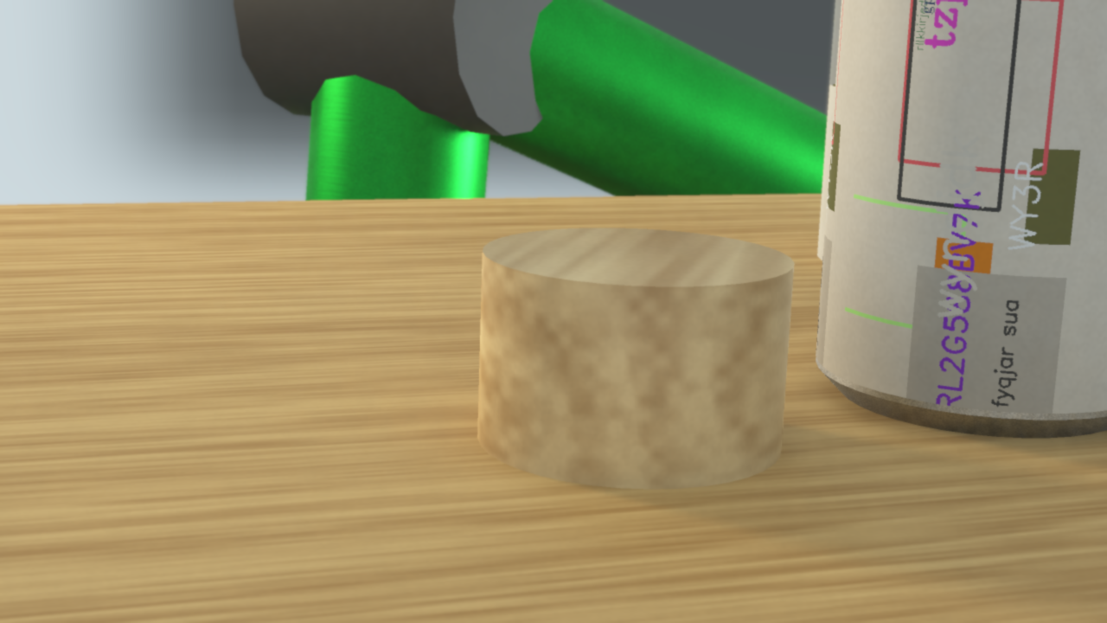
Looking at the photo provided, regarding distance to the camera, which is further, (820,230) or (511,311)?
(820,230)

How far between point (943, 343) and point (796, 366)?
0.04 m

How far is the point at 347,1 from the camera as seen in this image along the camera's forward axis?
1.738 feet

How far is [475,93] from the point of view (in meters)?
0.53

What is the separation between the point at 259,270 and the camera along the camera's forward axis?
1.113 ft

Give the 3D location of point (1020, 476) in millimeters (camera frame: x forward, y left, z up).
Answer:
(221, -64, -23)

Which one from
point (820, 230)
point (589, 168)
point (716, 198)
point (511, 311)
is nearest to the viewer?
point (511, 311)

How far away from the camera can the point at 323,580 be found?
0.18 metres

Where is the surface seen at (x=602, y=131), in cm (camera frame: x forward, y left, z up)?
(57.5, -1.7, 6.4)

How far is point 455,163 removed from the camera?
551mm

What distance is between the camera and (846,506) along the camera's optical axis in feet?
0.68

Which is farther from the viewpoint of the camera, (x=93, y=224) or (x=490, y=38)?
(x=490, y=38)

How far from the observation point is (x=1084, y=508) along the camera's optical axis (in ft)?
0.69

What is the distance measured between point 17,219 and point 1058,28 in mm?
260

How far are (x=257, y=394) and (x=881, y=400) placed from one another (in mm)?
95

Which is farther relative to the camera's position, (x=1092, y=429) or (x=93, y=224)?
(x=93, y=224)

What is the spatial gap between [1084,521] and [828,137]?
179 millimetres

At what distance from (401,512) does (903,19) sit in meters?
0.10

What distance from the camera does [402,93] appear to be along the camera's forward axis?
21.19 inches

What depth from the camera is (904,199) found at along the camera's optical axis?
0.23 metres

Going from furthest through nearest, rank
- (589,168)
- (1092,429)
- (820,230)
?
(589,168) → (820,230) → (1092,429)

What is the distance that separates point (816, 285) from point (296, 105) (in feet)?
0.93

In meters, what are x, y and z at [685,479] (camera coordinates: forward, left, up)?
(0.211, -0.017, -0.022)
